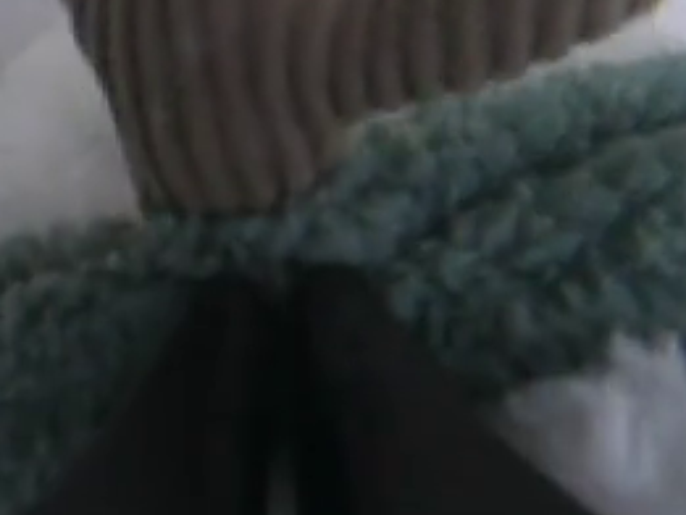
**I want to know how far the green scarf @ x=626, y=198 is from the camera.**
around 11.6 cm

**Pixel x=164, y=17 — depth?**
around 11.3 cm

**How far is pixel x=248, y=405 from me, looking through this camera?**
around 9.5 cm

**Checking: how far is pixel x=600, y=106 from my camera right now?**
around 12.5 cm

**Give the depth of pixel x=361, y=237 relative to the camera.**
around 12.1 cm

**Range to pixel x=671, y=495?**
around 10.6 cm

